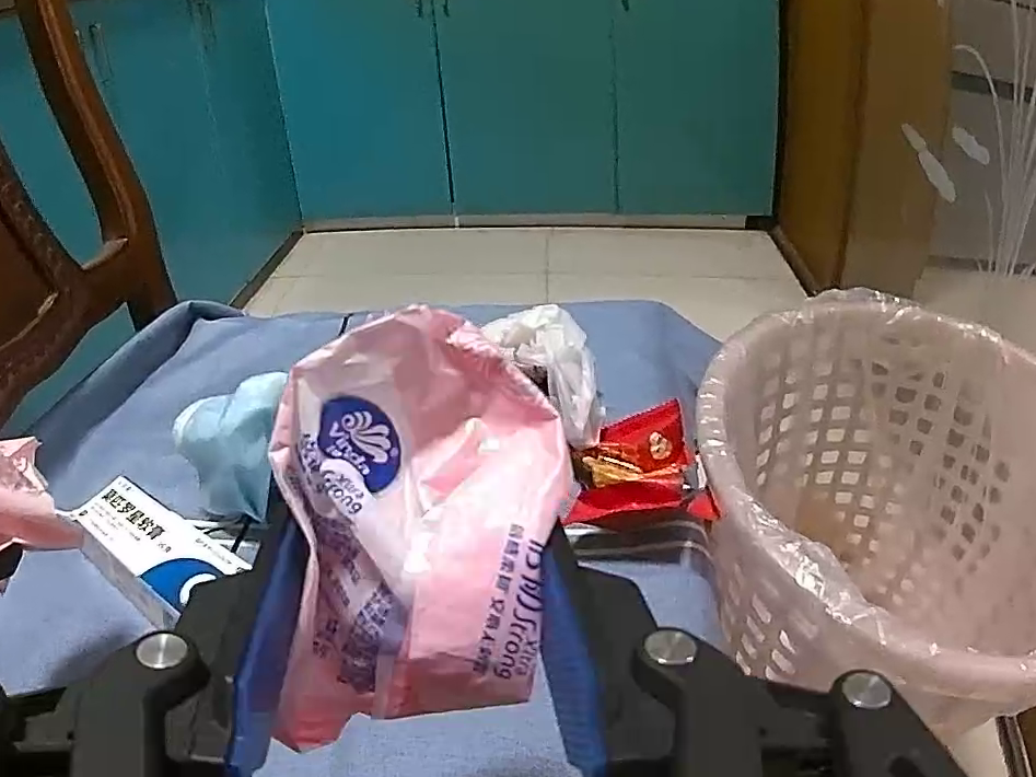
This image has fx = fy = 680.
Based on the image, is the pink Vinda tissue bag at (430, 508) less than 0.7 inches across? Format: JSON Answer: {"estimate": false}
Toward which side of the frame must the pale lined basket at (922, 508) be moved to get to the pink Vinda tissue bag at (430, 508)? Say left or right. Format: JSON Answer: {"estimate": "left"}
Quick one: is the pale lined basket at (922, 508) closer to the lens than the pink Vinda tissue bag at (430, 508), or farther? Format: JSON Answer: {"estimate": "farther"}
